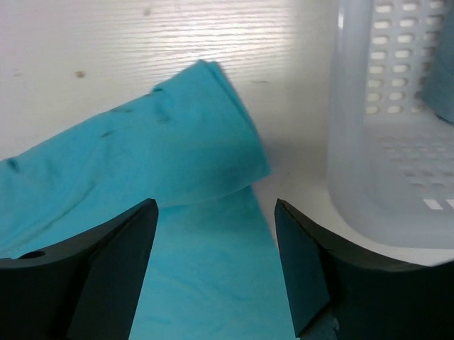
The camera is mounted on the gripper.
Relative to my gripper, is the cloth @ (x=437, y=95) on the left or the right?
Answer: right
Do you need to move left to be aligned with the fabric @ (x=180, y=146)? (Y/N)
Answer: Y
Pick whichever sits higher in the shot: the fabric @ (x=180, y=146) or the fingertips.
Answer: the fabric @ (x=180, y=146)
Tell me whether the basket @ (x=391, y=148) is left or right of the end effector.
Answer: right
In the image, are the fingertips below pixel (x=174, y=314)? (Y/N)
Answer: N
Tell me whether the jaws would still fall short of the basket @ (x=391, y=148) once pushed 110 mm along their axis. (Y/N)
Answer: N
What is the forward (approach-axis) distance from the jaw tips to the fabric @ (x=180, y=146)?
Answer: 8.1 cm
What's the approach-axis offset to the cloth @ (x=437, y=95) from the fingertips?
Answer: 7.8 cm
